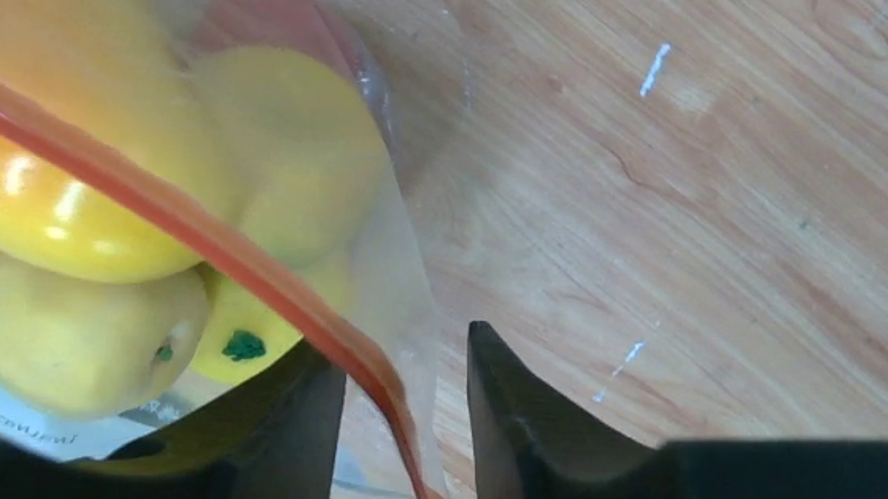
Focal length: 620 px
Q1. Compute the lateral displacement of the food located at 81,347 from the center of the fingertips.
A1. 0.086 metres to the left

